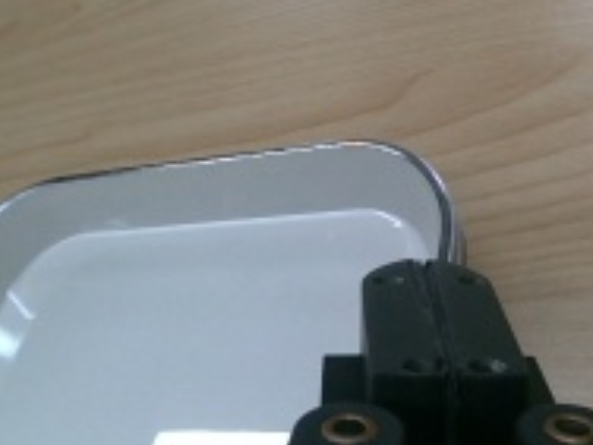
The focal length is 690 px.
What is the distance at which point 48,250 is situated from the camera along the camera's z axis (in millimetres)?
230

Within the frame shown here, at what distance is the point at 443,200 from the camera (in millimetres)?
157

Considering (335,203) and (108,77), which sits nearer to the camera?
(335,203)

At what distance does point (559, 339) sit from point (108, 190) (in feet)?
0.457

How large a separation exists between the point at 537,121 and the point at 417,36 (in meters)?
0.061

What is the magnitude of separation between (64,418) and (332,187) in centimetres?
9.7

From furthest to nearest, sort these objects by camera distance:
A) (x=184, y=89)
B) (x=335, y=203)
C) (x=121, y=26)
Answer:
(x=121, y=26) > (x=184, y=89) > (x=335, y=203)

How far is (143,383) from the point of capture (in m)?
0.187

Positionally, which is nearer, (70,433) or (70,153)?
(70,433)

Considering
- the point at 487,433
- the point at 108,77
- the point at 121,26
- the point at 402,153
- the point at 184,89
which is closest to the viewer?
the point at 487,433

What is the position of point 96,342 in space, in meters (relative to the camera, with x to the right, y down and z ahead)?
(-0.057, 0.035, 0.202)

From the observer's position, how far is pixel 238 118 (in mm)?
247

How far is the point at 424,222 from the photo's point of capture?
0.565 feet

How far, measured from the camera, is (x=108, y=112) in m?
0.285

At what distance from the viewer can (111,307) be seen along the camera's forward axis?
0.682ft

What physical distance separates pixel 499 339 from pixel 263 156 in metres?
0.120

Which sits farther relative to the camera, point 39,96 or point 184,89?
point 39,96

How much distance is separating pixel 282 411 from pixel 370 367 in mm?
92

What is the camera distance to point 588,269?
0.507 ft

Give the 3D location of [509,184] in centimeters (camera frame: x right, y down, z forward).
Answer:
(5.7, -1.0, 17.9)

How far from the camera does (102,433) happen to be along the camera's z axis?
182mm

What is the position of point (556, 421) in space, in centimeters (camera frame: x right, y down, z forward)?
(2.8, 2.1, 7.0)
